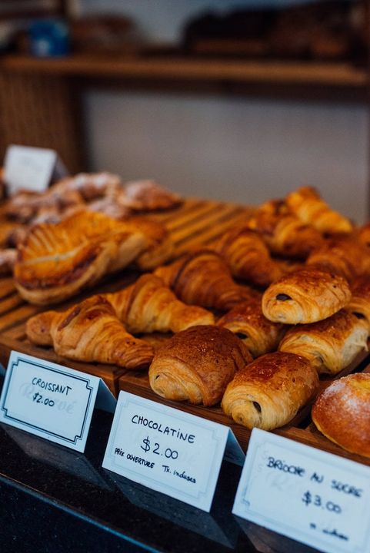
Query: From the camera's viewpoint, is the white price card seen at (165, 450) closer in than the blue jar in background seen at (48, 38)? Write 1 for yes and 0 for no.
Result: 1
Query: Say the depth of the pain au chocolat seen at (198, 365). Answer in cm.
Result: about 81.5cm
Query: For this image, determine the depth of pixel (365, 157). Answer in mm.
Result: about 1842mm
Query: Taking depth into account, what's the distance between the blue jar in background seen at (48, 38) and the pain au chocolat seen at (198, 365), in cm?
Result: about 136.1cm
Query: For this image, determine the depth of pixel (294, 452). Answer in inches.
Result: about 29.4in
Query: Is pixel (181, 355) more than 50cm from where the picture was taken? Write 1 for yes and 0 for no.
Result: 1
